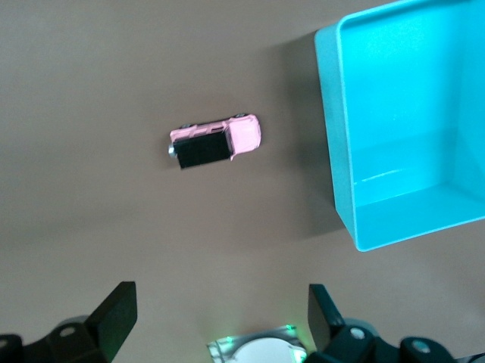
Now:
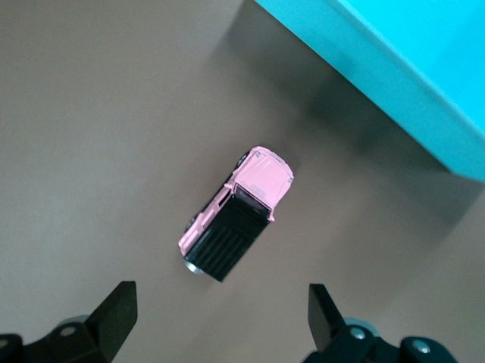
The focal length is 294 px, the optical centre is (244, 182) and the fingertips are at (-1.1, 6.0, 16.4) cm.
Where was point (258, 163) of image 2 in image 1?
[246, 125]
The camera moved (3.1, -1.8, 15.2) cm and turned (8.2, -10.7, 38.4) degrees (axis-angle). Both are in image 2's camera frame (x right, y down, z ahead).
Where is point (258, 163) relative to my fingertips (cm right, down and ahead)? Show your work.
Match in image 1: (246, 125)
Lens distortion: small, but the parallax is too slight for a reliable depth
Depth by eye ≈ 26.9 cm
Right of the camera = (x - centre x) × depth / focal length = (258 - 244) × 26.9 / 294 = 1.3 cm
Down from the camera = (y - centre y) × depth / focal length = (163 - 182) × 26.9 / 294 = -1.7 cm
From the fingertips = (right, down, depth) - fingertips = (1.3, -1.7, 26.9) - (-1.1, 6.0, 16.4) = (2.4, -7.7, 10.5) cm
If I closed now, would that point be between the fingertips? no
